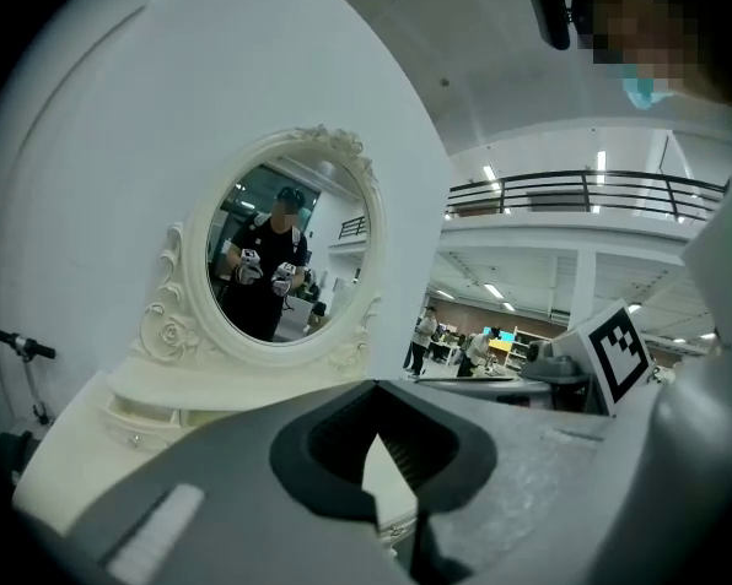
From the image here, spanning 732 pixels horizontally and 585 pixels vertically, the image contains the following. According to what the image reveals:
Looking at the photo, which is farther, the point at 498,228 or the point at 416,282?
the point at 498,228

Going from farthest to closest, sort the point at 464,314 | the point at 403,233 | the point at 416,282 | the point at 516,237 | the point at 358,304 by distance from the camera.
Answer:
the point at 464,314 → the point at 516,237 → the point at 416,282 → the point at 403,233 → the point at 358,304

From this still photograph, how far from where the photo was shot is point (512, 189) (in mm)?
2189

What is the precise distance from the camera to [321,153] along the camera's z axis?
0.442 metres

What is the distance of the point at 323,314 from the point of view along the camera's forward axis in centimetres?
56.0

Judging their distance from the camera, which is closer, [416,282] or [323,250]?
[323,250]

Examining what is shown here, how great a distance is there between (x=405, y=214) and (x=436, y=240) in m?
0.274

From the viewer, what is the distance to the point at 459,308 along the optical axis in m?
4.861

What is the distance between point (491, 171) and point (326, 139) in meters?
4.565

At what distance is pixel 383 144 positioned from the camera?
56.0 centimetres

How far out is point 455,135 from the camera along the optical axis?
109.43 inches

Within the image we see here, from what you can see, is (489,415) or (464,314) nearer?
(489,415)

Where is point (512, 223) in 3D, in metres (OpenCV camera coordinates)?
(1.892, -0.887, 1.927)

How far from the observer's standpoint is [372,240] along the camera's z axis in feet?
1.934

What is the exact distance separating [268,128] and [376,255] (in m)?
0.473

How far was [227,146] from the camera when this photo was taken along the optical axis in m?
0.301

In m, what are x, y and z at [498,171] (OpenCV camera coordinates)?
(2.877, -2.668, 3.078)

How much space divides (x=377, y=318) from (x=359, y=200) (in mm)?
401

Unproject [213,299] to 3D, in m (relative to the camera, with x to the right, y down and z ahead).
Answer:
(-0.346, 0.018, 0.355)

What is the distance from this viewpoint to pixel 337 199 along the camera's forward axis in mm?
526

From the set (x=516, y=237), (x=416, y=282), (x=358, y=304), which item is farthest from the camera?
(x=516, y=237)

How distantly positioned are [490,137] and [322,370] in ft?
14.505

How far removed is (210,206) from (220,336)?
29.1cm
